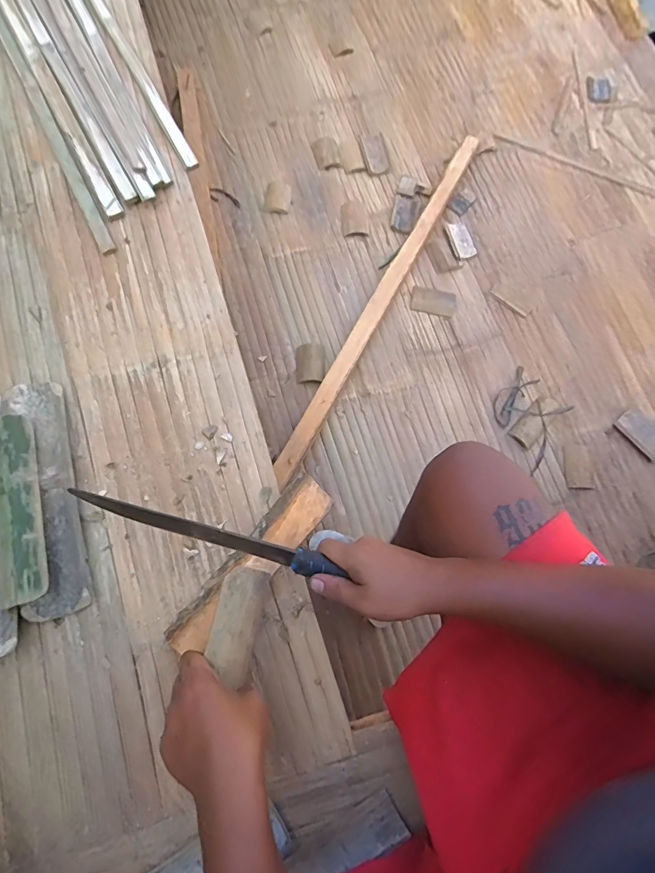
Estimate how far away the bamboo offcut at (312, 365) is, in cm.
111.3
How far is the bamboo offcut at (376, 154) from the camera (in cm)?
128.2
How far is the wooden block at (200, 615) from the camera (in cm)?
50.8
